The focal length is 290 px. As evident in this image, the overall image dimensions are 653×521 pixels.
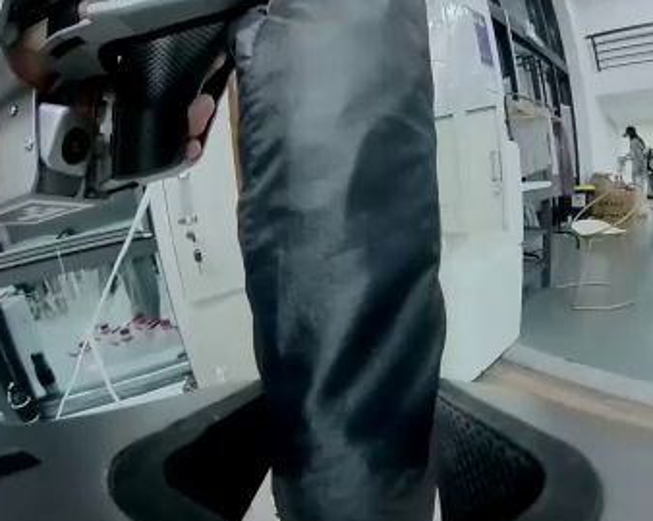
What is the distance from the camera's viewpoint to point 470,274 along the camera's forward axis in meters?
1.031

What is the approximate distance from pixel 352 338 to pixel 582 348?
168.3 centimetres

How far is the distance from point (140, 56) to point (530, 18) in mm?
5325

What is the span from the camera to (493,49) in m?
1.756

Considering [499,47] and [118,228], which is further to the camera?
[499,47]

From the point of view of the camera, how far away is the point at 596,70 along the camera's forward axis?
3159 millimetres

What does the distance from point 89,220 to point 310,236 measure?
1631 mm

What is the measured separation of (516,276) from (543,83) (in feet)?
11.730

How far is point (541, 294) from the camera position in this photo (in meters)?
1.729

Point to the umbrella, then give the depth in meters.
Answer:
(339,232), 0.081 meters

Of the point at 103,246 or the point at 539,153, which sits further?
the point at 539,153

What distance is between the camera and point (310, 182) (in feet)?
0.271

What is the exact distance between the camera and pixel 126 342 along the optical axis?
5.695 ft

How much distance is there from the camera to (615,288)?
4.930 ft

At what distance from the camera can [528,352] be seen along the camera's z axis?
1229mm

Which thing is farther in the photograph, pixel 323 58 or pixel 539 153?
pixel 539 153

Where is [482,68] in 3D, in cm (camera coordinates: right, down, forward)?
(72.6, -90.6, 109.2)

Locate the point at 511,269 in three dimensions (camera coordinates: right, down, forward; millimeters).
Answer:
(850, 51, 1196)
